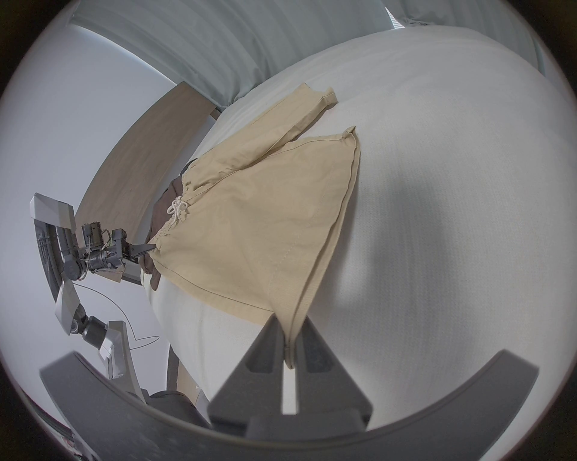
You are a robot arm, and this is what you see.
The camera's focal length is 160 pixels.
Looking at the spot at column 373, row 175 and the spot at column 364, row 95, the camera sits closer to the spot at column 373, row 175.
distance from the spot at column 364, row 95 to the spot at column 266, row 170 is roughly 208 mm
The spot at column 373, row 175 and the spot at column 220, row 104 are 1529 mm apart.
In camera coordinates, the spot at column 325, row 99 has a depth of 205 mm.
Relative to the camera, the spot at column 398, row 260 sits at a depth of 99 mm.
